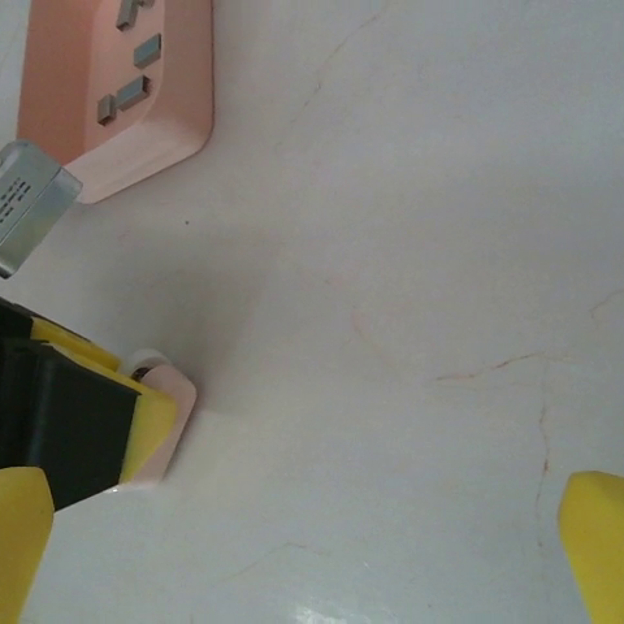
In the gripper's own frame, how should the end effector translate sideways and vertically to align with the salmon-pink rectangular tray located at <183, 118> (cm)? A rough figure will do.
6cm left; 4cm up
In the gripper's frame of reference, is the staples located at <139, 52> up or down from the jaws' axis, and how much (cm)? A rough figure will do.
7cm up
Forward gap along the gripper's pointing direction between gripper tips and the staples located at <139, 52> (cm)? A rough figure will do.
29cm
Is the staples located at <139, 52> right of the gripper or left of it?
left
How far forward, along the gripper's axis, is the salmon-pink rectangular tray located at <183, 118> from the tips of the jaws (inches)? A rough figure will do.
8in
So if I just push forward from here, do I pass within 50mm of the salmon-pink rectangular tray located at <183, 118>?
no
